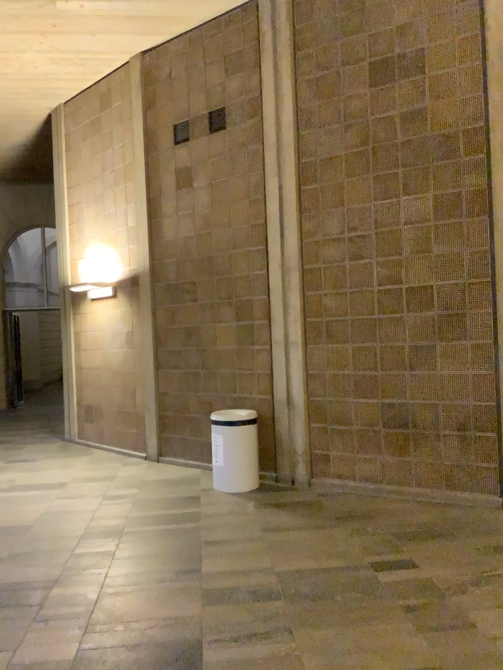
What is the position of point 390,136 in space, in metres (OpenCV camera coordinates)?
(1.24, -1.70, 4.95)

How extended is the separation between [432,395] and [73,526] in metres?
3.12

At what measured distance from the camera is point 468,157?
180 inches

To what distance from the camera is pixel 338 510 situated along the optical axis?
14.9 feet

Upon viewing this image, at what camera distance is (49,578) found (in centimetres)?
343

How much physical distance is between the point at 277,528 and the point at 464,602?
1.51 meters

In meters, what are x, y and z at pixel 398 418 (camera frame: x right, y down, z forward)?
(1.30, 0.80, 4.93)

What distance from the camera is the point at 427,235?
4.76 meters

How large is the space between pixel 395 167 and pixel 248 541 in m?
3.33

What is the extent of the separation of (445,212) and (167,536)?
340 cm

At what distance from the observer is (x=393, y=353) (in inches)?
195

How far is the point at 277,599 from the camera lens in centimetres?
309

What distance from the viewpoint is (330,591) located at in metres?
3.16

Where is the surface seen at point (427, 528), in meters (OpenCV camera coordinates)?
(1.29, 1.46, 4.07)

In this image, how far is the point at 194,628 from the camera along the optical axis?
2.84m

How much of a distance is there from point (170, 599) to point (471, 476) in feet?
8.99

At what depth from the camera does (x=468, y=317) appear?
4.60m
